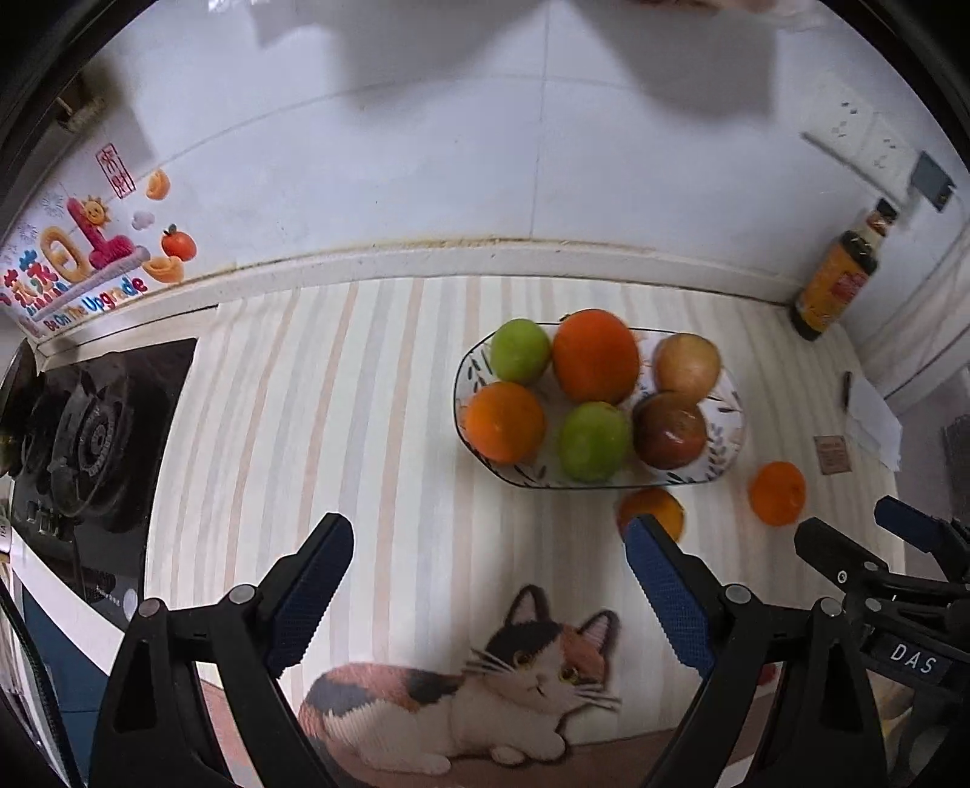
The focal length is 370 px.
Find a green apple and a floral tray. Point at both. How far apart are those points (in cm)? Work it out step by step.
Green apple: at (594, 436), depth ≈ 26.1 cm
Floral tray: at (722, 411), depth ≈ 31.8 cm
Offset across the image ≈ 15.7 cm
Depth offset = 31.8 - 26.1 = 5.7 cm
Distance = sqrt(offset across the image^2 + depth offset^2) = sqrt(15.7^2 + 5.7^2) = 16.7 cm
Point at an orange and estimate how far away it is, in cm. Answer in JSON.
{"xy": [594, 348], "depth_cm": 27.8}
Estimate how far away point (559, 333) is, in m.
0.300
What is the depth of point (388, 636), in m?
0.256
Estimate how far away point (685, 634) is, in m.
0.068
